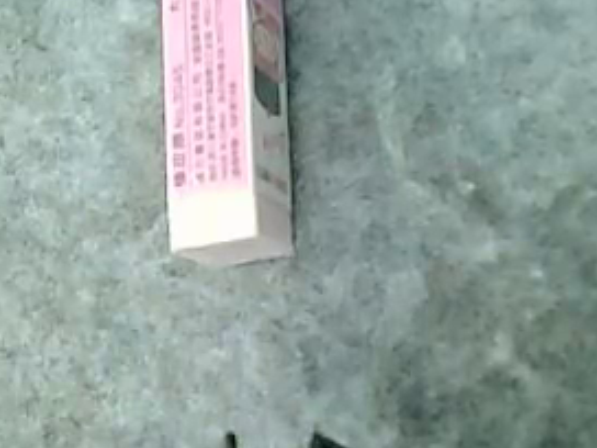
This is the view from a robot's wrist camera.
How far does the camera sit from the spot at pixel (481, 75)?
About 151mm

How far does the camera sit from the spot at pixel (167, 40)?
About 158mm

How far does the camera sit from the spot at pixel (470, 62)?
About 152mm

